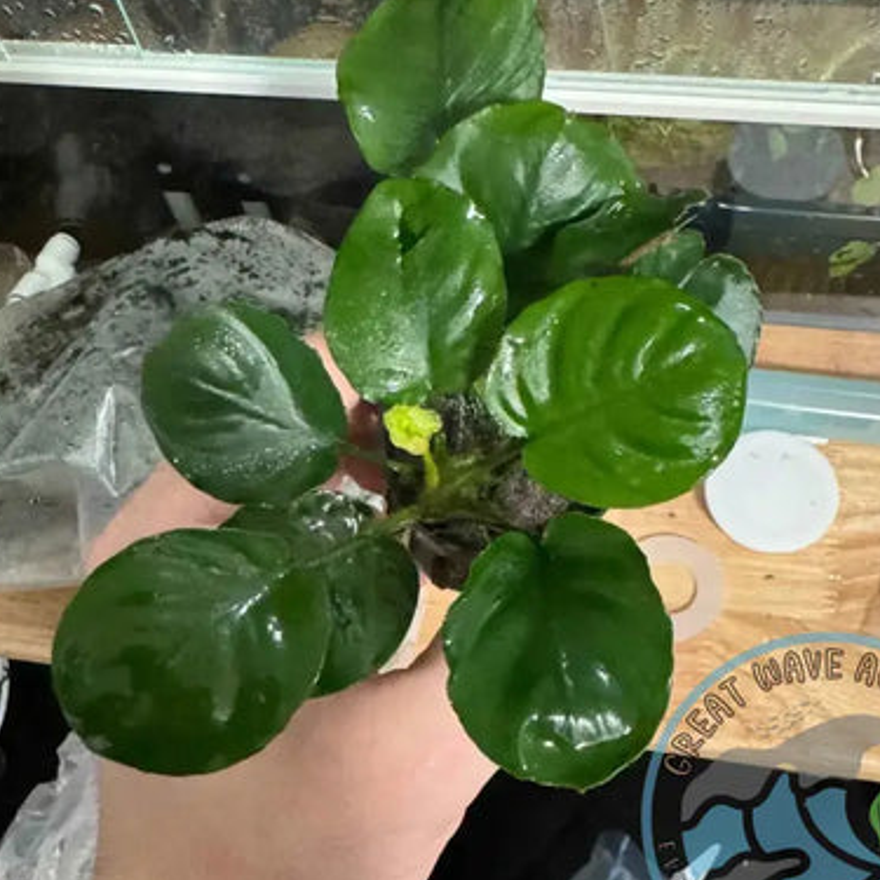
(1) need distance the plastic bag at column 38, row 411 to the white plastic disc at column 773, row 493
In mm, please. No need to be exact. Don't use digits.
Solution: two hundred forty-three millimetres
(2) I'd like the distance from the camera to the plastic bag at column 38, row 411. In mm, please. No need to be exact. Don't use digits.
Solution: six hundred forty-two millimetres
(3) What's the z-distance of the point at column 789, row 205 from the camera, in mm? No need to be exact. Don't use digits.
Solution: six hundred seventy-six millimetres
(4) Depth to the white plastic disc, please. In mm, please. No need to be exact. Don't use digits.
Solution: six hundred fifty-four millimetres
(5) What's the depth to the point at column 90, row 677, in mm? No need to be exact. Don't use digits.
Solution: four hundred thirteen millimetres
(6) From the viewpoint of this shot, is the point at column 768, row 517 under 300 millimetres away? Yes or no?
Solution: no
